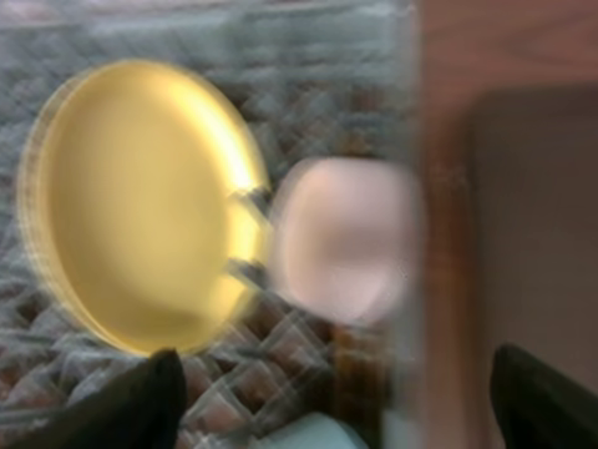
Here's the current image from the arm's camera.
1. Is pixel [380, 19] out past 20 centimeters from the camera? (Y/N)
Y
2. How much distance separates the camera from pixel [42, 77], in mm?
Roughly 449 millimeters.
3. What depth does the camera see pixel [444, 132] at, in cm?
About 37.6 centimeters from the camera.
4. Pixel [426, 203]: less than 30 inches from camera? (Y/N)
Y
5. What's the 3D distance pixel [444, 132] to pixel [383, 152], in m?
My estimate is 0.065 meters.
